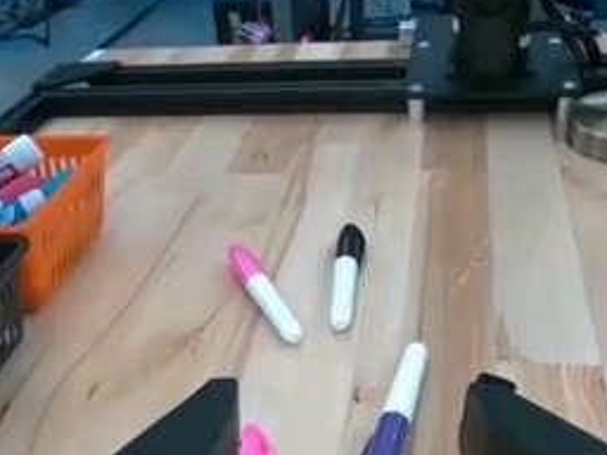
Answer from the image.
the spot at pixel column 577, row 415 depth (from camera): 11.9 inches
the spot at pixel column 126, row 174 vs the spot at pixel column 150, row 278 nearer camera: the spot at pixel column 150, row 278
deeper object, the spot at pixel column 53, row 337 vs the spot at pixel column 143, row 141: the spot at pixel column 143, row 141
lens-to-spot at pixel column 435, row 143 distance: 21.5 inches
